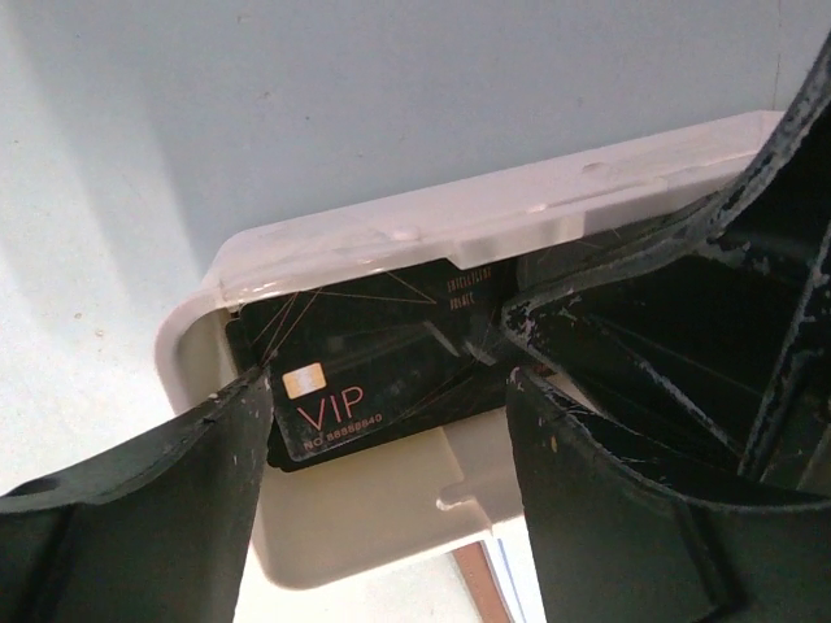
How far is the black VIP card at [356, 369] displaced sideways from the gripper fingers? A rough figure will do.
left: 1 cm
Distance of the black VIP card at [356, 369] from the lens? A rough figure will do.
17 cm
